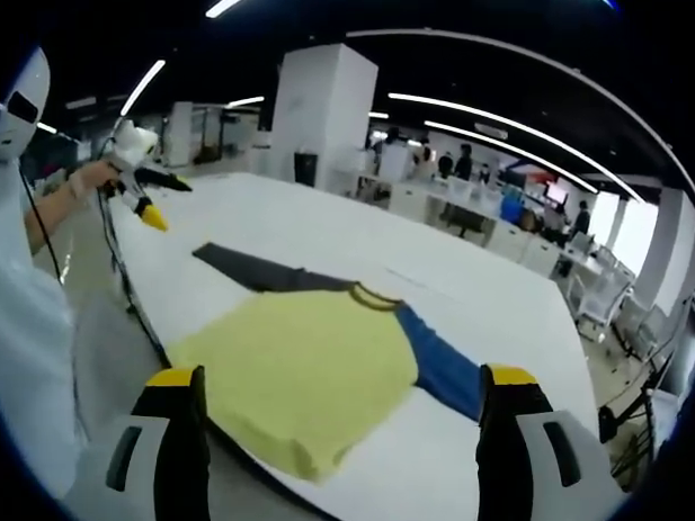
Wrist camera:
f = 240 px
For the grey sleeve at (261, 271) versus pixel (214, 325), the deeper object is the grey sleeve at (261, 271).
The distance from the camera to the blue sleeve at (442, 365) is 38.4 cm.
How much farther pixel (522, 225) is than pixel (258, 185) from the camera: 51.2 cm.
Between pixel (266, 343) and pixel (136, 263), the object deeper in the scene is pixel (136, 263).
